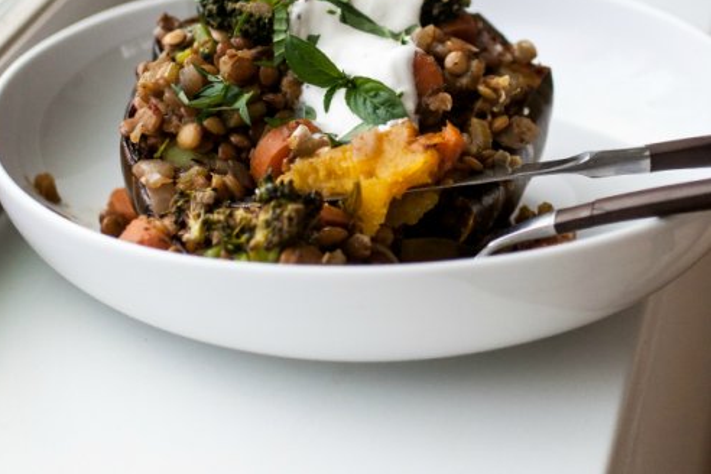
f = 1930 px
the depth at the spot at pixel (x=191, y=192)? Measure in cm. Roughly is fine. The depth is 56cm.
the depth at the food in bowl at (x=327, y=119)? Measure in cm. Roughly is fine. The depth is 57cm.
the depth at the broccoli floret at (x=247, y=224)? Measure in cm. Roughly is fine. The depth is 53cm.
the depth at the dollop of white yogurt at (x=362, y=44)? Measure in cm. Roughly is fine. The depth is 59cm.
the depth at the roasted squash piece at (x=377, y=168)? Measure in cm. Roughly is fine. The depth is 54cm.
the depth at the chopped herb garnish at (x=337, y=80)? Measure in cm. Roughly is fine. The depth is 57cm.
